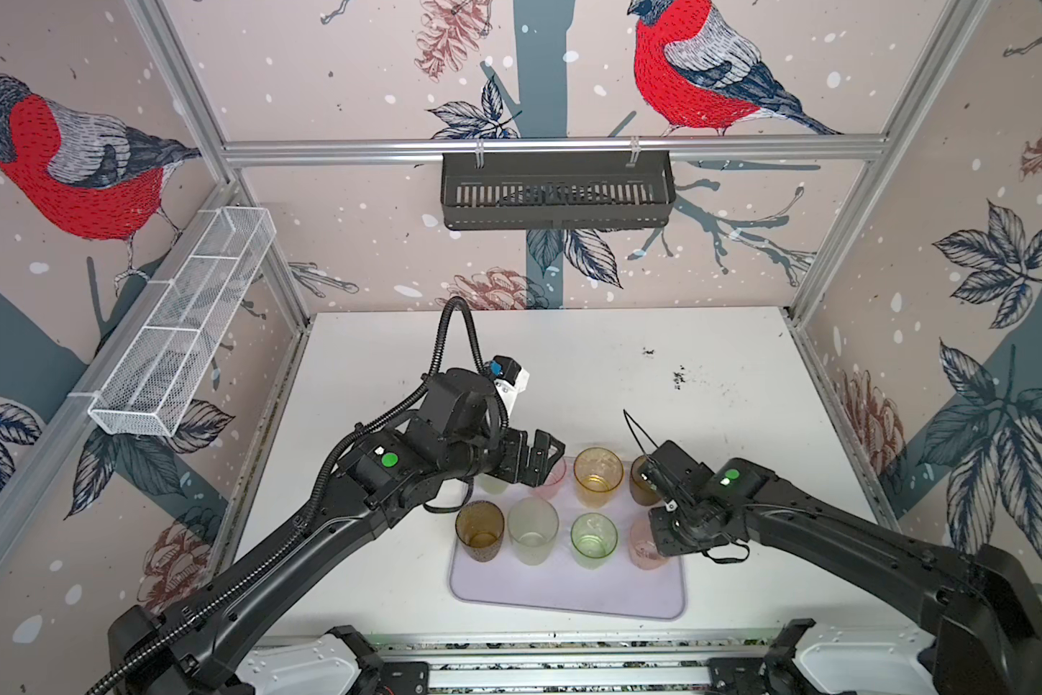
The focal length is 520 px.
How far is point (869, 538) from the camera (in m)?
0.485
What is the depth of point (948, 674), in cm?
43.2
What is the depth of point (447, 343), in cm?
54.7
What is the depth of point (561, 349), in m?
1.154
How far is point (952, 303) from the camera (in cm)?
79.7
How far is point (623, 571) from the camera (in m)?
0.853
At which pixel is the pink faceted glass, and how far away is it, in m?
(559, 473), 0.880 m
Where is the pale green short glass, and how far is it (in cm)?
(490, 484), 93.9 cm
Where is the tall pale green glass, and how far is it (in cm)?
(532, 521), 81.6 cm
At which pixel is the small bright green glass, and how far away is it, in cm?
(594, 536), 87.4 cm
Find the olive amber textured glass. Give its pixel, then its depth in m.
(480, 527), 0.854 m
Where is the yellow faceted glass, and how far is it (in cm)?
(595, 474), 94.1 cm
